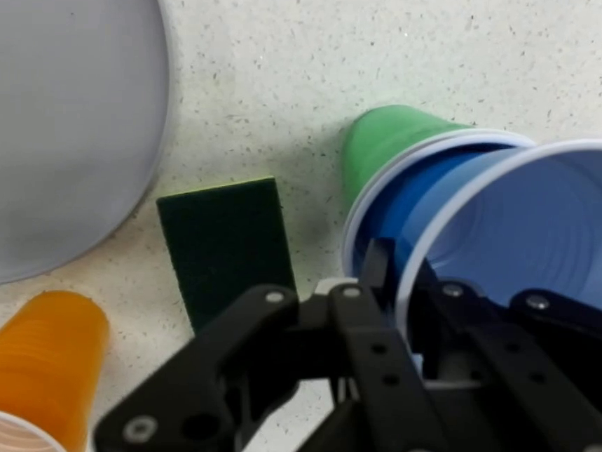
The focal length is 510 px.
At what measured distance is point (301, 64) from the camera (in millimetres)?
283

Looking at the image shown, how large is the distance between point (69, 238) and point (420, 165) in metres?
0.221

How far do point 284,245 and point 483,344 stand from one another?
215 mm

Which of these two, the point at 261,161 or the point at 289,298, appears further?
the point at 261,161

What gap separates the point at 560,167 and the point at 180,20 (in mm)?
198

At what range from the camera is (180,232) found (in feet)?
0.991

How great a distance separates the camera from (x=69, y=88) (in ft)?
0.904

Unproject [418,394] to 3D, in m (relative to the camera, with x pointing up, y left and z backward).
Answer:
(-0.028, -0.019, -0.086)

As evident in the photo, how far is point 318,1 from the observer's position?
0.270 meters

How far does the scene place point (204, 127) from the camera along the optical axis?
0.965 ft

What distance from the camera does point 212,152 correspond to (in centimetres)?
30.0

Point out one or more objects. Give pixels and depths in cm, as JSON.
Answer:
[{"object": "blue cup", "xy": [585, 241], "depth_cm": 19.5}]

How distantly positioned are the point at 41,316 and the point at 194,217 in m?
0.112

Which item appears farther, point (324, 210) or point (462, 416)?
point (324, 210)

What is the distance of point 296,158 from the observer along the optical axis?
306 mm

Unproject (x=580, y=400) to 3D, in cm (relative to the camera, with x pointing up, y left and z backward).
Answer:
(-2.8, -4.4, -8.2)

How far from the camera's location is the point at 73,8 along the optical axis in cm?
25.9

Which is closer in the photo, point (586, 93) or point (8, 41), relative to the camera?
point (8, 41)
